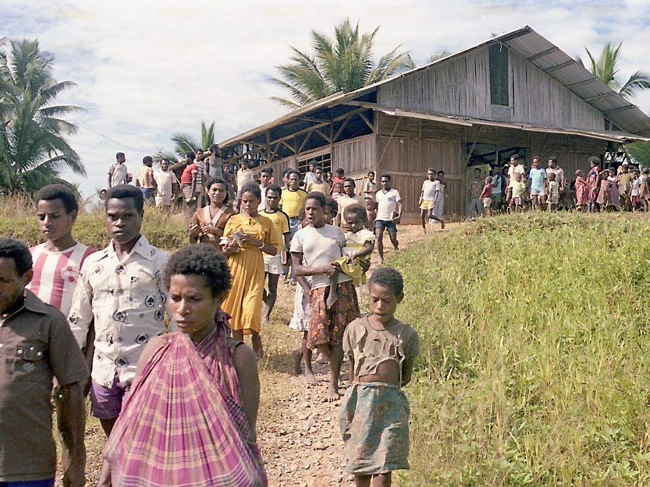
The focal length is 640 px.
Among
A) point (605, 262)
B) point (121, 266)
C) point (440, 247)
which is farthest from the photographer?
point (440, 247)

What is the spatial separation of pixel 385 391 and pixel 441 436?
3.52ft

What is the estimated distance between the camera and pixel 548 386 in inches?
193

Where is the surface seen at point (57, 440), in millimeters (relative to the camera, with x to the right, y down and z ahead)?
(-2133, 1573, 5125)

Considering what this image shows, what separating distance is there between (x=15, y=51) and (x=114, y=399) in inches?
1227

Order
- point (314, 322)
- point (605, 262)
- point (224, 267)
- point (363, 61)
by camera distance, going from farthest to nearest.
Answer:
point (363, 61) → point (605, 262) → point (314, 322) → point (224, 267)

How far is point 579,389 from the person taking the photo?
4.69m

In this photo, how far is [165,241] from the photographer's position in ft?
43.3

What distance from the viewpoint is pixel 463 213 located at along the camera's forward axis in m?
19.2

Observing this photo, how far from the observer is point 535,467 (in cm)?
386

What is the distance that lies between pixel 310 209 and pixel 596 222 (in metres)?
6.96

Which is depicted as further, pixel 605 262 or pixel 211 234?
pixel 605 262

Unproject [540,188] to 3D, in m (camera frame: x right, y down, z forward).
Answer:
(5.42, -1.37, 16.16)

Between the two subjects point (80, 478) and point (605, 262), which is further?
point (605, 262)

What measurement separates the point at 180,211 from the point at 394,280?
41.6ft

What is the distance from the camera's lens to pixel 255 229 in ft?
19.5

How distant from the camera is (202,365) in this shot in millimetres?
2202

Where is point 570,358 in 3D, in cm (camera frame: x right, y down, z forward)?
(201, 94, 524)

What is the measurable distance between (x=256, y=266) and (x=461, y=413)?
228 centimetres

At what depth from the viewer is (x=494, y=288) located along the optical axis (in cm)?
763

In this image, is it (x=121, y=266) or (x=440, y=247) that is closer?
(x=121, y=266)

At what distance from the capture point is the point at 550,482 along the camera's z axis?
3.80m

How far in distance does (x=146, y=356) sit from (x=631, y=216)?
11141 mm
